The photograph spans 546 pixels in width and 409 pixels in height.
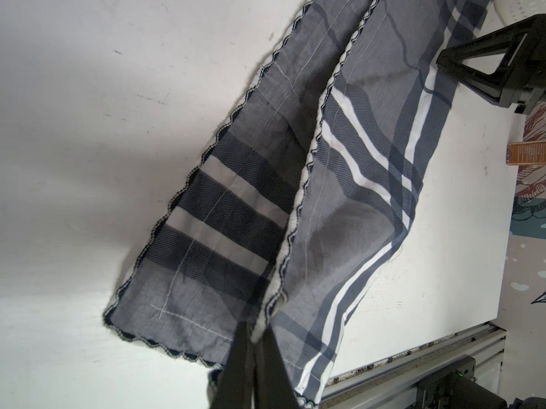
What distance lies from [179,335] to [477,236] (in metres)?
0.533

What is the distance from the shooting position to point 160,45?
0.442 feet

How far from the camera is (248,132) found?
0.171 meters

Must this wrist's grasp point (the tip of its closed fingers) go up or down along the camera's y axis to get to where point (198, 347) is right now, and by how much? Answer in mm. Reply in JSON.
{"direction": "down", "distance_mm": 49}

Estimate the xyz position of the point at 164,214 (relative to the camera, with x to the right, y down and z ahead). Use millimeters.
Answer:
(-72, 6, 145)

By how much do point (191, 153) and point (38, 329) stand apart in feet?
0.408

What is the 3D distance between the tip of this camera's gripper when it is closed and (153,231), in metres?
0.090

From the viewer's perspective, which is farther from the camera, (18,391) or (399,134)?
(399,134)

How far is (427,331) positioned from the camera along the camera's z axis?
37.5 centimetres

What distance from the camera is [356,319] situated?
0.269m

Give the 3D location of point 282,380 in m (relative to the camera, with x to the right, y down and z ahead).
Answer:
(0.002, 0.046, 0.065)

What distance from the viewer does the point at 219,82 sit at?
0.157 meters

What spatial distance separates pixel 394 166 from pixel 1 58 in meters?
0.317

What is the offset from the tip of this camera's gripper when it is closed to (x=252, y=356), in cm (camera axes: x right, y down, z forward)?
(0.0, -0.1, -1.9)

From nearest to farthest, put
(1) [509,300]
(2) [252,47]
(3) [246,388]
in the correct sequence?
(3) [246,388] → (2) [252,47] → (1) [509,300]

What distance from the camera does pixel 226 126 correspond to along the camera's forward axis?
0.162 metres

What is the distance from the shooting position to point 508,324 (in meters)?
0.612

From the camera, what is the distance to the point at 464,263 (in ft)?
1.421

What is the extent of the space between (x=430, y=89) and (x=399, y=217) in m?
0.162

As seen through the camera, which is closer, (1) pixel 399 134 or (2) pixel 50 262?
(2) pixel 50 262

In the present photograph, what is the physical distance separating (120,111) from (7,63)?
0.049 metres

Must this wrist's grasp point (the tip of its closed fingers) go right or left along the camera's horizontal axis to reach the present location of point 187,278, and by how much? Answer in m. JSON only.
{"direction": "left", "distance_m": 0.053}

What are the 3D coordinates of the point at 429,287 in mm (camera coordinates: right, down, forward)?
(233, 116, 366)

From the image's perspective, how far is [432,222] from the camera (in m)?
0.353

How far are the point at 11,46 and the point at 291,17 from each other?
7.01 inches

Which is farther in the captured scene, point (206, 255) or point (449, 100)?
point (449, 100)

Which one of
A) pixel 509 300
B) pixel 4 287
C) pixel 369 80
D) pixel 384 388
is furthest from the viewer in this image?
pixel 509 300
